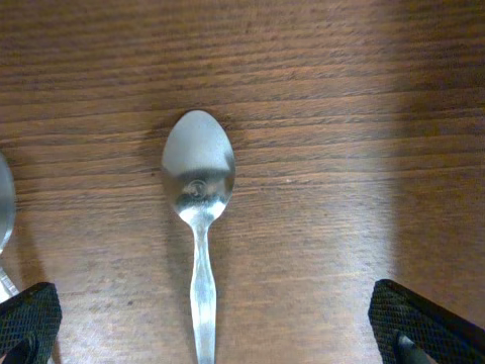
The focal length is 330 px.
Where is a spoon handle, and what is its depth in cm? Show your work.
Pixel: (203, 288)
Endpoints: (190, 296), (215, 296)
Apparent size = 215 - 190 = 25 px
Physical size ≈ 1.1 cm
Distance from the camera = focal length × physical size / apparent size = 330 × 1.1 / 25 = 14.5 cm
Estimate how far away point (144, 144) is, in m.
0.130
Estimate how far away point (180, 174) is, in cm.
12.4
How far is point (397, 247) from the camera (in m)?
0.145
